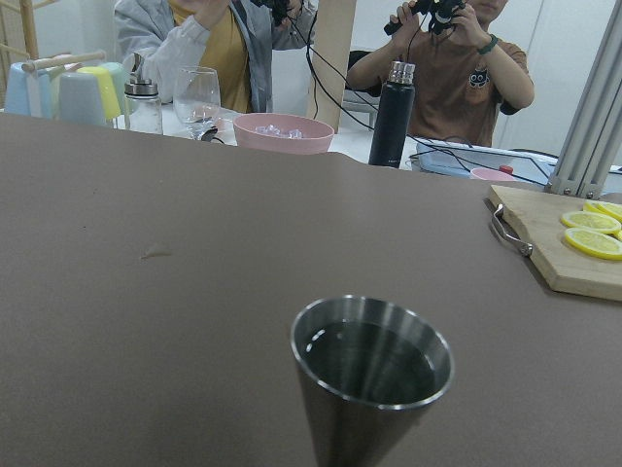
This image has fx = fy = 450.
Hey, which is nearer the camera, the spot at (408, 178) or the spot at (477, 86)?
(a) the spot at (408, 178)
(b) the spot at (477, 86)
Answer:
a
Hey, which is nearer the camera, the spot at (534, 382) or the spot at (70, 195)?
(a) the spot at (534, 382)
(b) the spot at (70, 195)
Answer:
a
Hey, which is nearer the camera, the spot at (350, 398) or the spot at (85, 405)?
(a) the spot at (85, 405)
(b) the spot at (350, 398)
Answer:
b
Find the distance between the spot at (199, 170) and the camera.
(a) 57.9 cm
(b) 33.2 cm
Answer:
a
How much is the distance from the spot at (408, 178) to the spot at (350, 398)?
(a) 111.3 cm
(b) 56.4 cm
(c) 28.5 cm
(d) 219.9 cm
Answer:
b
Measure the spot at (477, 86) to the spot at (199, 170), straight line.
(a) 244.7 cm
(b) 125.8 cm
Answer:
b
